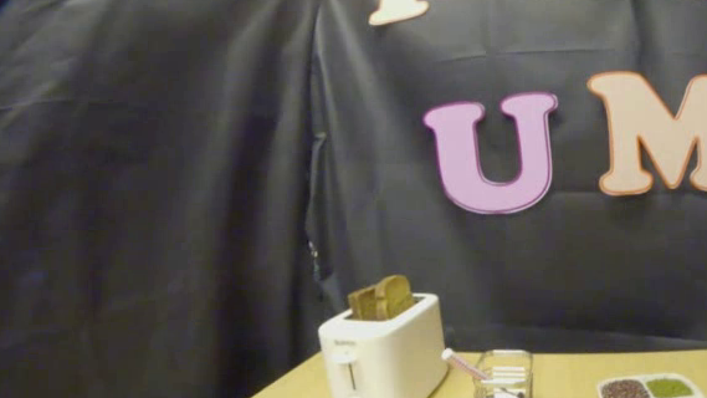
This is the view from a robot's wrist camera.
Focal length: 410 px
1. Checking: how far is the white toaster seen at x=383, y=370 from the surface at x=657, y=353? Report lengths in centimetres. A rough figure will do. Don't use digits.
forty-seven centimetres
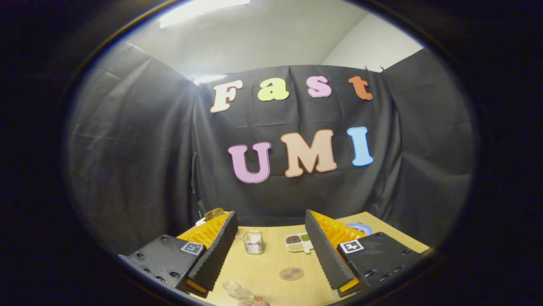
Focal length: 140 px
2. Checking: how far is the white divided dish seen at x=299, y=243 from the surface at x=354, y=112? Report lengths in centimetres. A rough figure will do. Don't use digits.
one hundred three centimetres
